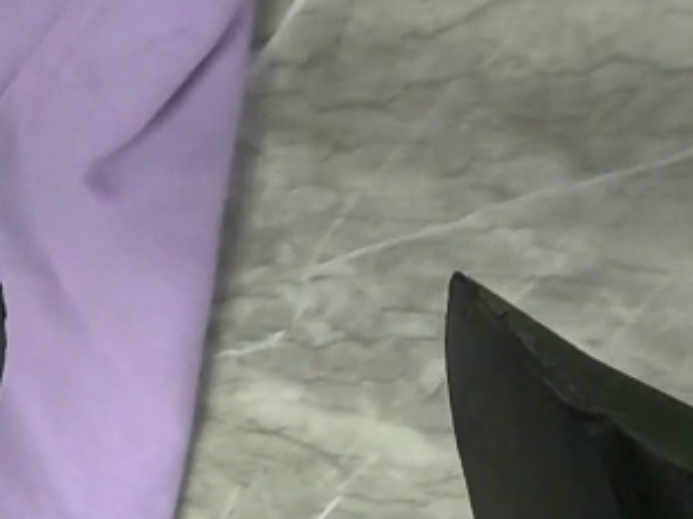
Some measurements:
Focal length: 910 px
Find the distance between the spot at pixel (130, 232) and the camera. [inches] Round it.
8 inches
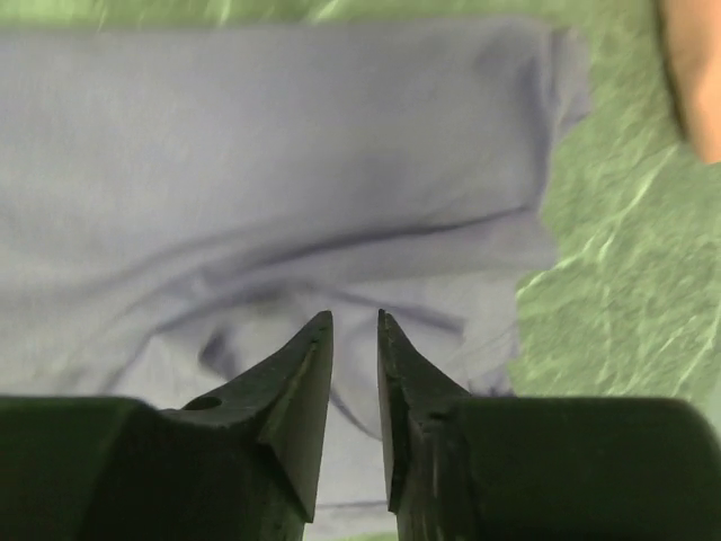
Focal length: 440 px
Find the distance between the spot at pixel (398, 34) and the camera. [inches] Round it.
7 inches
